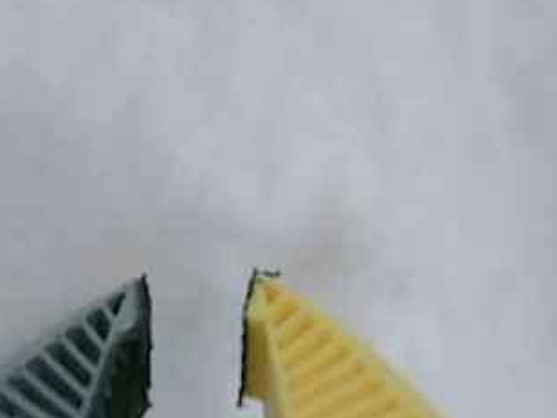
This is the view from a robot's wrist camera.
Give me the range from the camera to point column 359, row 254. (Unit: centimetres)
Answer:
about 14.9 cm
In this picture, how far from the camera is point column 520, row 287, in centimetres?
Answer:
about 14.8 cm
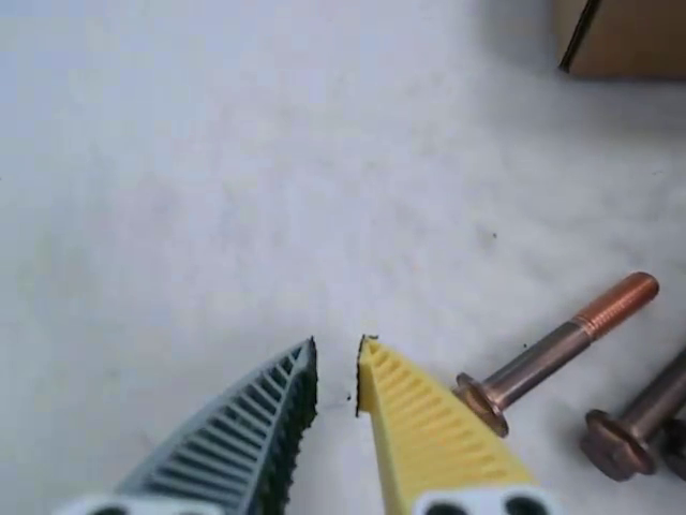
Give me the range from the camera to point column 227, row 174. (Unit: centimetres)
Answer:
about 19.4 cm
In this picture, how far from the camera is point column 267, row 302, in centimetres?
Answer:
about 17.5 cm
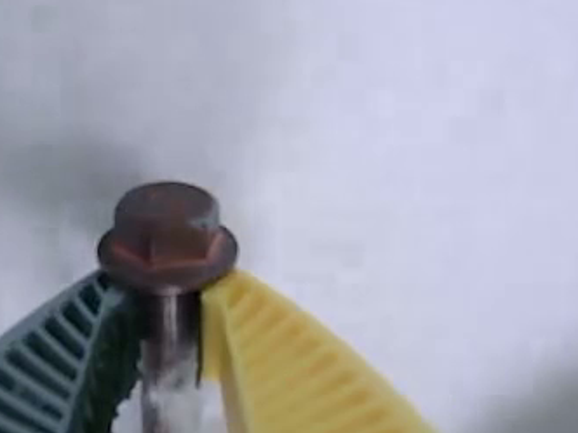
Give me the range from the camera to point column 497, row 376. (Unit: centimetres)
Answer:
about 18.6 cm
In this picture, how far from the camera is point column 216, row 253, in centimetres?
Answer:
about 11.5 cm
